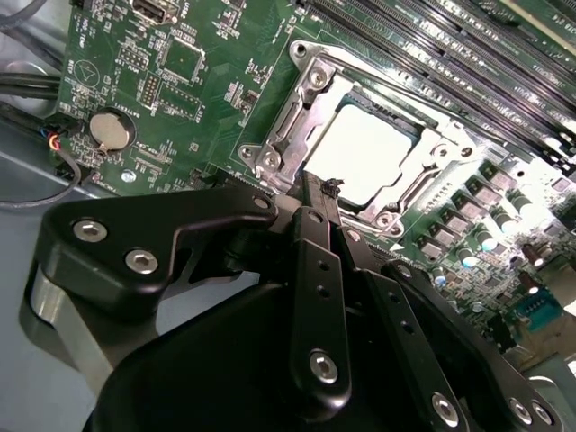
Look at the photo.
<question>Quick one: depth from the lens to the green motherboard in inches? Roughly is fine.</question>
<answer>about 7 inches</answer>
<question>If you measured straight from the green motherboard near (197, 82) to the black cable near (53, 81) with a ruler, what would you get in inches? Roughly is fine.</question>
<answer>about 3 inches</answer>
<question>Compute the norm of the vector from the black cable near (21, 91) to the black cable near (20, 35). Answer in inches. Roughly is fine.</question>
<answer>about 1 inch</answer>
